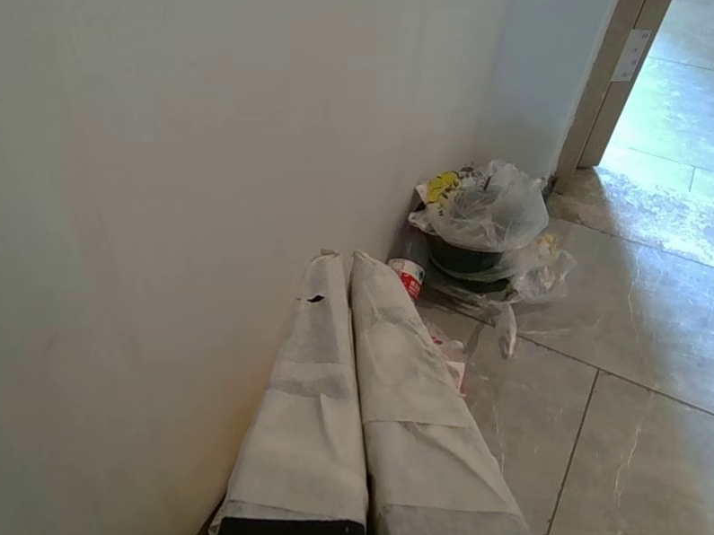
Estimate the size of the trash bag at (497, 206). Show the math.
Physical size ≈ 20.3 cm
Edge pixels: (417, 226), (542, 196)
Size in pixels = √((542 - 417)² + (226 - 196)²) = 129 px
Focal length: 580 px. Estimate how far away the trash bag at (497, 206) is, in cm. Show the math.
Distance = focal length · physical size / size in pixels = 580 · 20.3 / 129 = 91.3 cm
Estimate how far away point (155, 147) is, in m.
0.374
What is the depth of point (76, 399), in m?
0.406
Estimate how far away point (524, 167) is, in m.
1.183
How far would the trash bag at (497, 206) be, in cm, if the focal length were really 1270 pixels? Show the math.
Distance = focal length · physical size / size in pixels = 1270 · 20.3 / 129 = 199.9 cm
